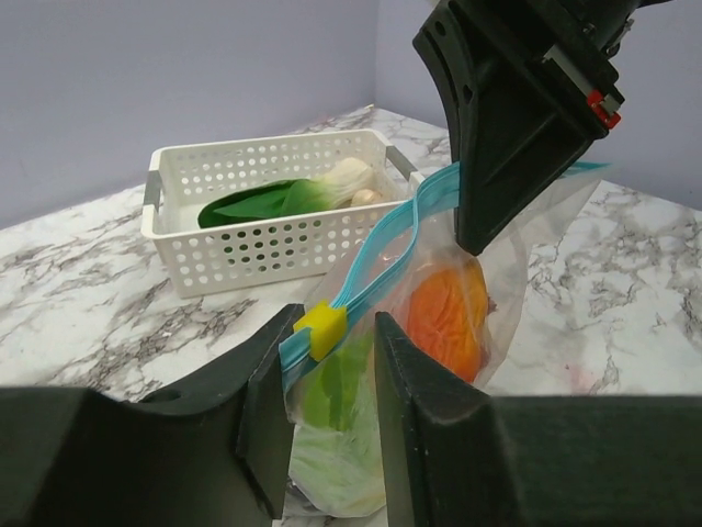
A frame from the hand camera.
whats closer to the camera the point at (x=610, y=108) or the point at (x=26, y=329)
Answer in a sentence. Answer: Of the point at (x=610, y=108) and the point at (x=26, y=329), the camera is closer to the point at (x=610, y=108).
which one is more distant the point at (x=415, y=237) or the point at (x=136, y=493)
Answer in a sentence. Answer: Between the point at (x=415, y=237) and the point at (x=136, y=493), the one lying at greater depth is the point at (x=415, y=237).
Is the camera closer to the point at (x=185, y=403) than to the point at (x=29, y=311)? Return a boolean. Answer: true
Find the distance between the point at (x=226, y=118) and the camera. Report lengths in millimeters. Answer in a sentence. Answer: The range from the camera to the point at (x=226, y=118) is 711 mm.
